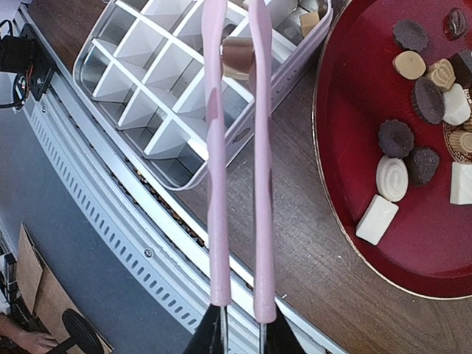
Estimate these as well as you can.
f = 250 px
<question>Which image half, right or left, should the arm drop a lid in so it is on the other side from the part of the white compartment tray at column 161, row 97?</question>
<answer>right</answer>
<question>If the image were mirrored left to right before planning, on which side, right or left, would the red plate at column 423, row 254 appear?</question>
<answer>left</answer>
